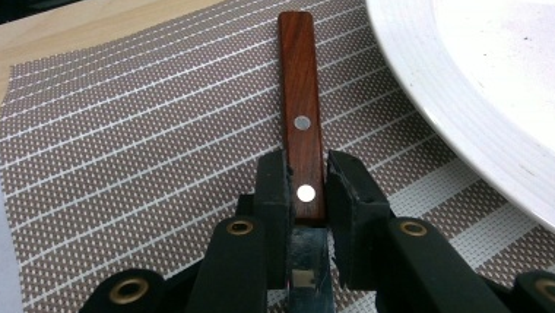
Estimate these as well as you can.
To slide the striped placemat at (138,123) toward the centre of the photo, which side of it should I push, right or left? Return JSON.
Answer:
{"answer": "left"}
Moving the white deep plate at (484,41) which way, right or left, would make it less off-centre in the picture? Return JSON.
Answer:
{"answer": "left"}
